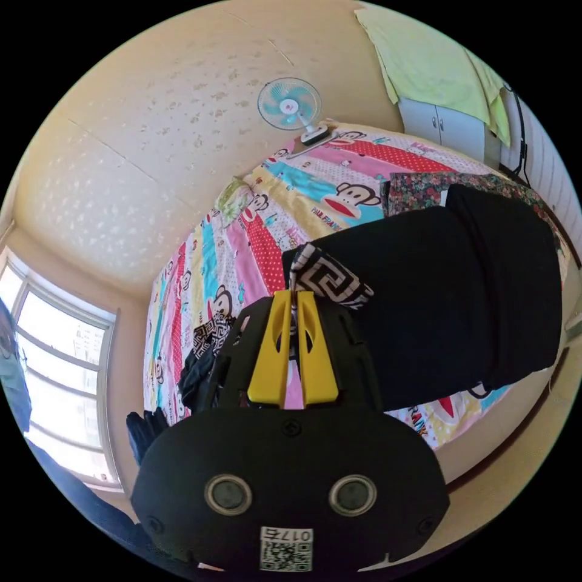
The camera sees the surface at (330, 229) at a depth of 45 cm.
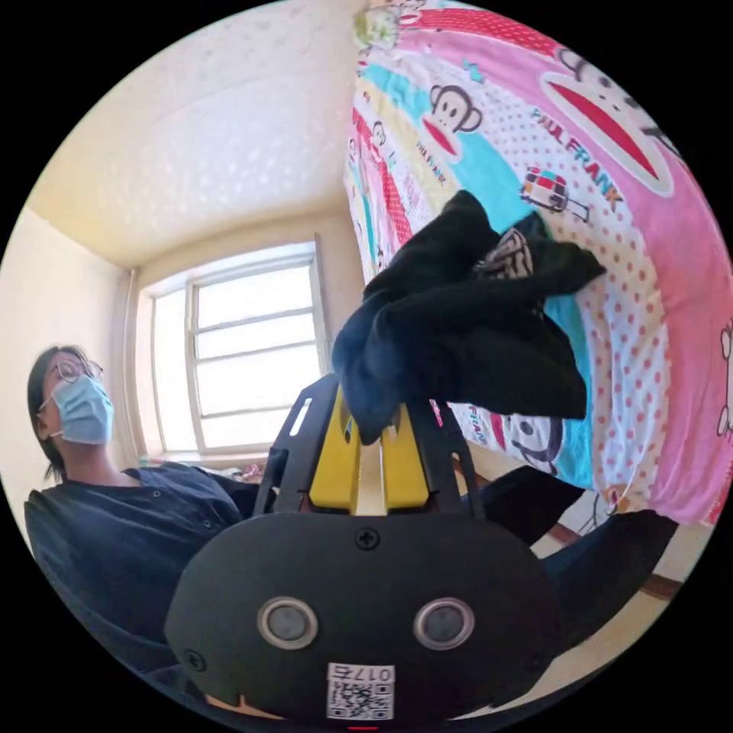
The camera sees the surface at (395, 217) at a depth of 54 cm.
